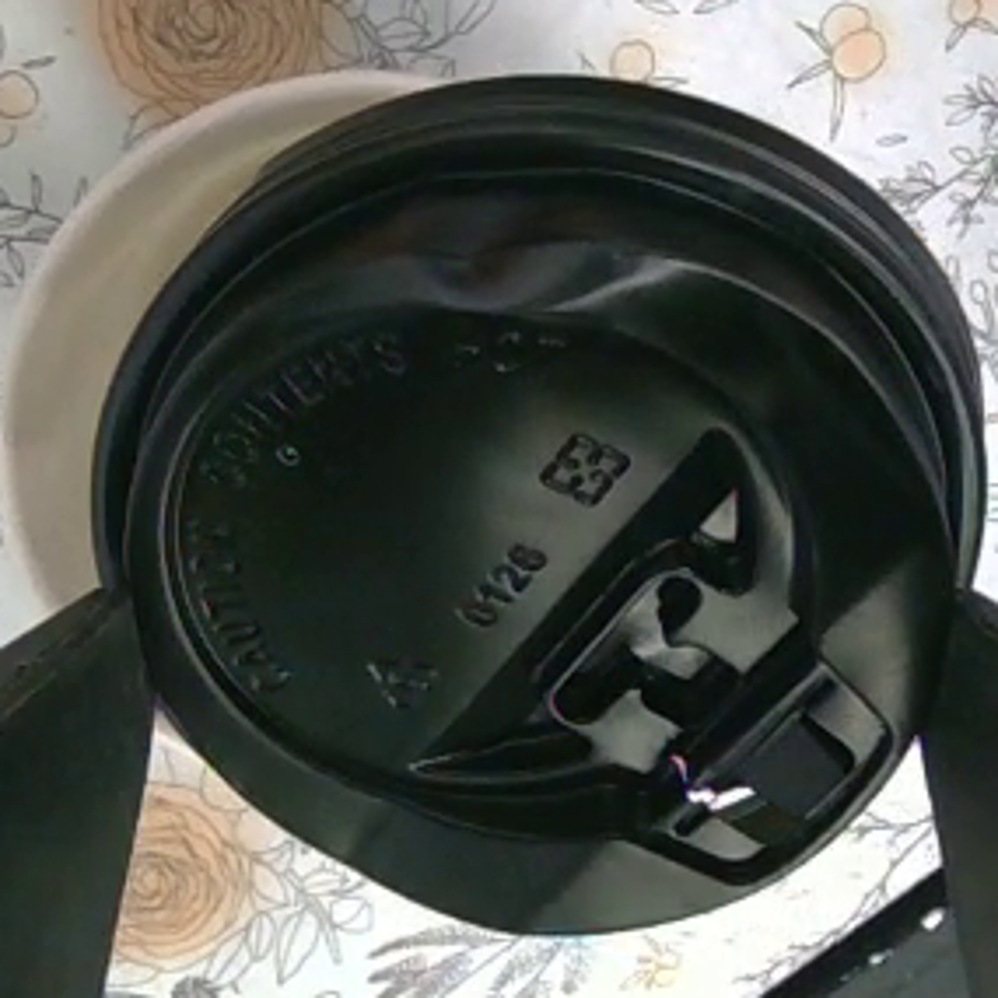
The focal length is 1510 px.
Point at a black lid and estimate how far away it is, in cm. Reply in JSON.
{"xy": [537, 432], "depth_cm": 12.6}
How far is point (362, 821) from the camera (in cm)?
14.4
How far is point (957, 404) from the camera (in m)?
0.133
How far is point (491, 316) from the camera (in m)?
0.122
